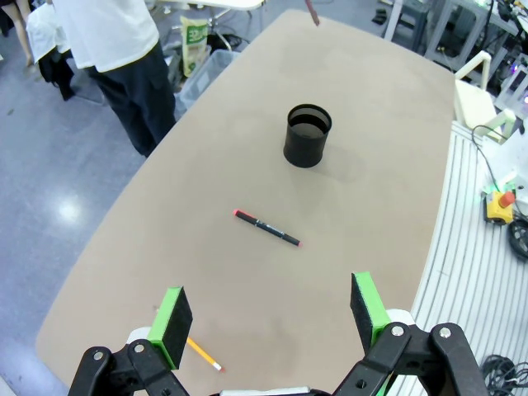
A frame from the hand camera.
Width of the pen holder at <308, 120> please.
I'd say 7 cm.

